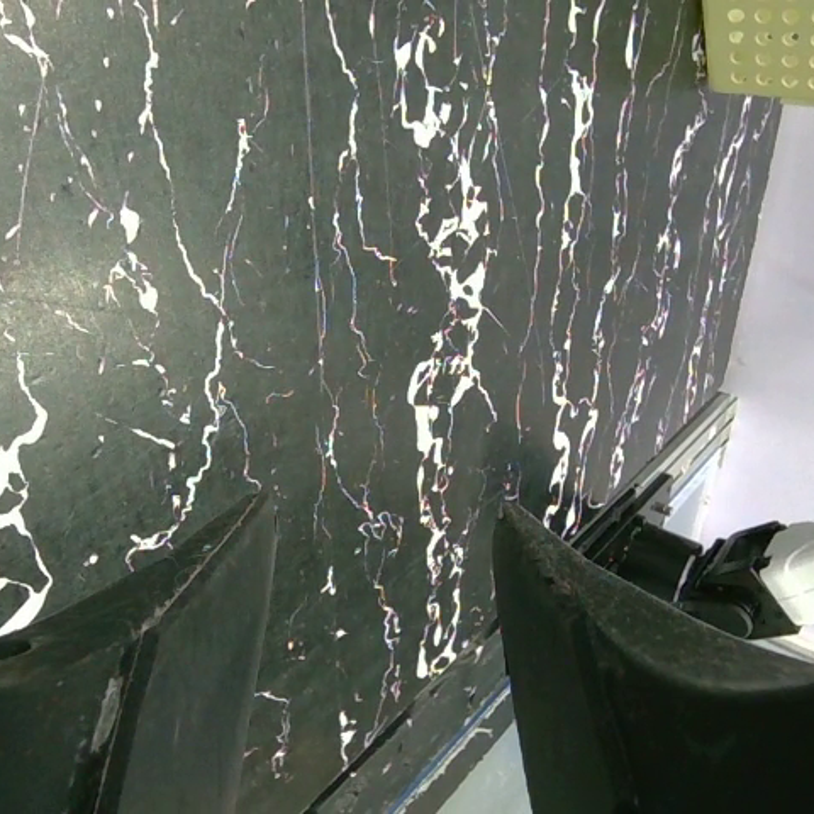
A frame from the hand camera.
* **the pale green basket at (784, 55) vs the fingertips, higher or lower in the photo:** higher
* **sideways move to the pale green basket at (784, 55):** right by 24 cm
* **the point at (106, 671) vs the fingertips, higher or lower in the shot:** lower
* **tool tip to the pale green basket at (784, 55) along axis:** 37 cm
